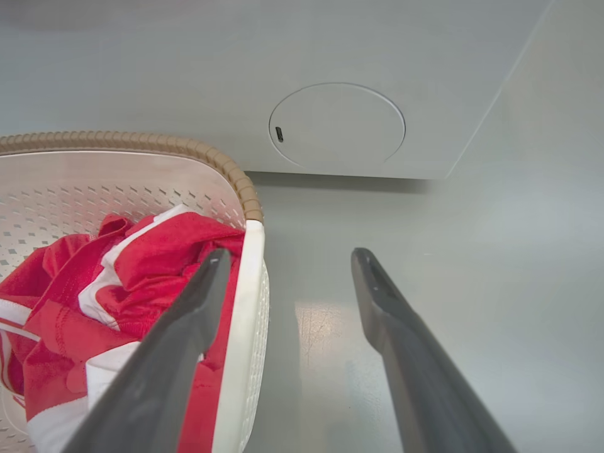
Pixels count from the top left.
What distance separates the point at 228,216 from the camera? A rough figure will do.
About 9 in.
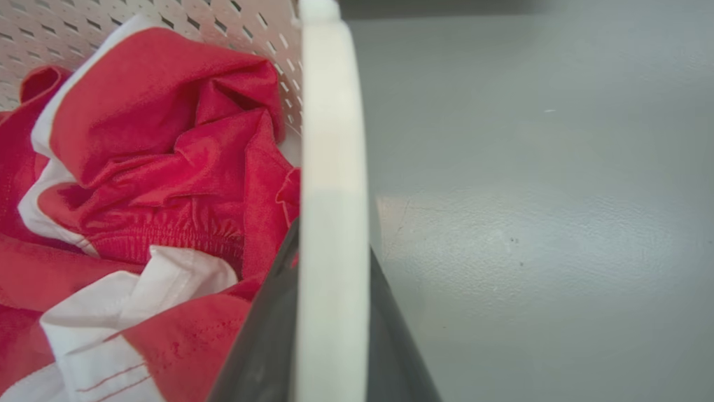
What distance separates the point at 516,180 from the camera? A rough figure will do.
About 8 in.
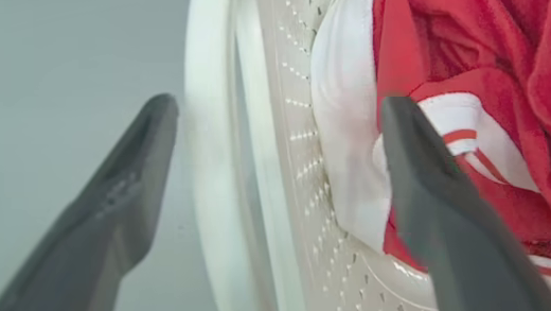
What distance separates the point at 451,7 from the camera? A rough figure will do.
About 8 in.
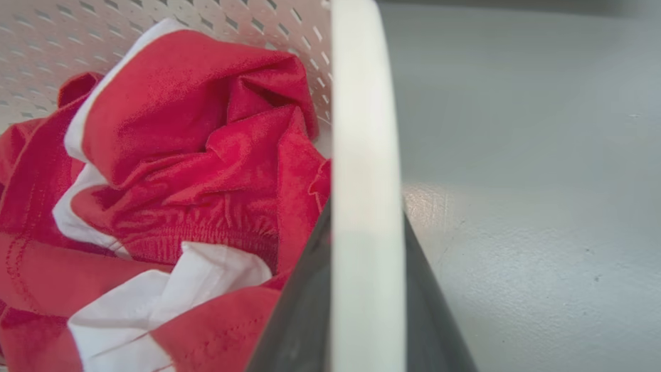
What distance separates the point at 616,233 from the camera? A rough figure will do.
About 7 in.
